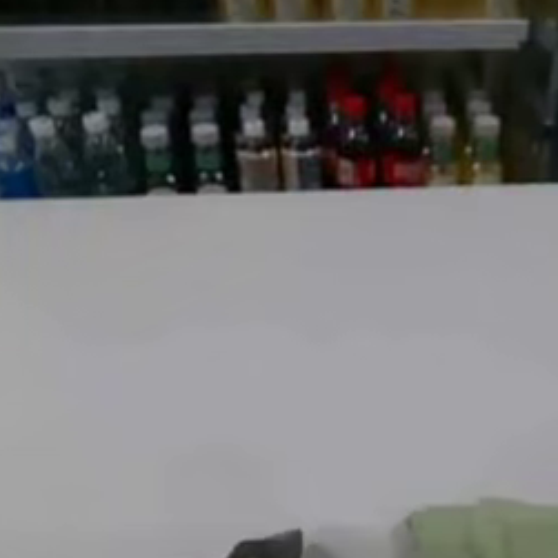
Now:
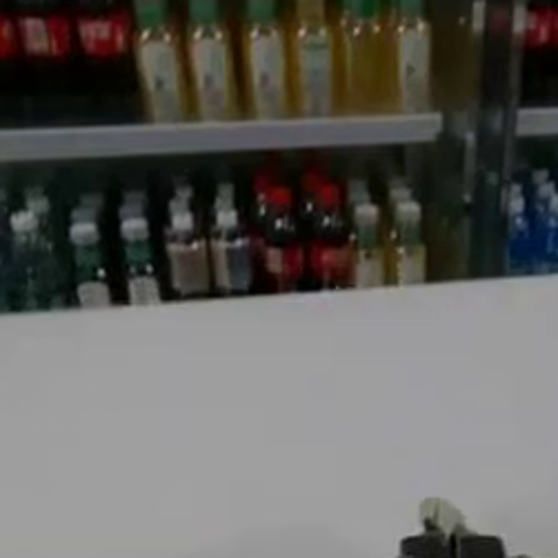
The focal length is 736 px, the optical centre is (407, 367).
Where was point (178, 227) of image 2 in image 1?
[249, 134]
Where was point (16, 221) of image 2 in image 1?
[88, 122]
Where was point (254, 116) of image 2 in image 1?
[331, 16]
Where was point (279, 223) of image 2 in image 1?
[352, 133]
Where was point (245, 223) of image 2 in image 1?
[317, 132]
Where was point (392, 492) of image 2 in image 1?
[484, 405]
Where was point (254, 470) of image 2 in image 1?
[337, 373]
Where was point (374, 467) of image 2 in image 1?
[464, 378]
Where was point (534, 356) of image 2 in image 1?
out of view
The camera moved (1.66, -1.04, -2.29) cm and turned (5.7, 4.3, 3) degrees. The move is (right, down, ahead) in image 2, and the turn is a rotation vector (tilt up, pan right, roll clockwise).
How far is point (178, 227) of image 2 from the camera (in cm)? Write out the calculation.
In image 1: (249, 134)
Lens distortion: small
With the camera's turn undone = (249, 134) rotated by (-5.7, -4.3, -3) degrees = (185, 219)
Disparity in y = 219 - 227 = -8 px, too small to triangulate
Depth ~ 112.1 cm
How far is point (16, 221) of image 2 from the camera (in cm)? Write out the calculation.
In image 1: (88, 122)
Lens distortion: small
With the camera's turn undone = (88, 122) rotated by (-5.7, -4.3, -3) degrees = (19, 212)
Disparity in y = 212 - 221 = -9 px, too small to triangulate
Depth ~ 106.5 cm
